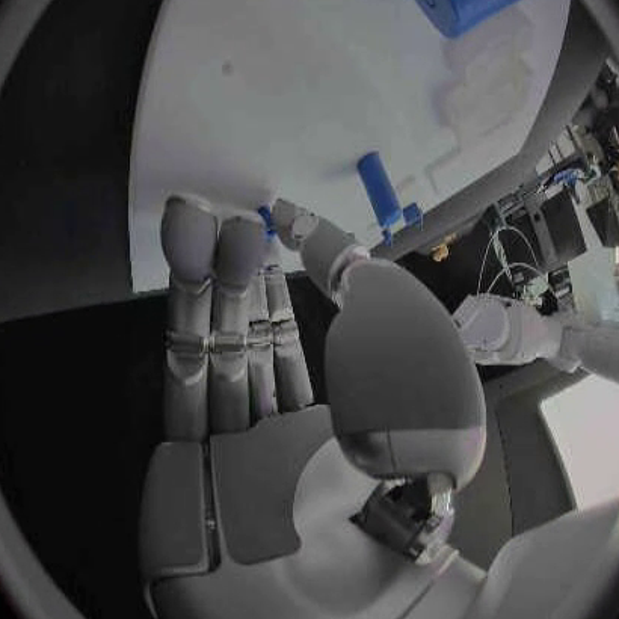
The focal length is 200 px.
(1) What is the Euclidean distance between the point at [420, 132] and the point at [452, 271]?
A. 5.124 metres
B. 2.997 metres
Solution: B
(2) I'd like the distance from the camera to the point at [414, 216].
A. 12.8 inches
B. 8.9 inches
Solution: B
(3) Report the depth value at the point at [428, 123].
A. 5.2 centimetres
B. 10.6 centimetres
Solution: B
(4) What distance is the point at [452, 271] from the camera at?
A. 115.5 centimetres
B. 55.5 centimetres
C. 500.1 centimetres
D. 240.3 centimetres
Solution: D
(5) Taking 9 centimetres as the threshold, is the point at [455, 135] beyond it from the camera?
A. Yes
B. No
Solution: A
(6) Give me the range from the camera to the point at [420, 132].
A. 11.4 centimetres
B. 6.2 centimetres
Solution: A
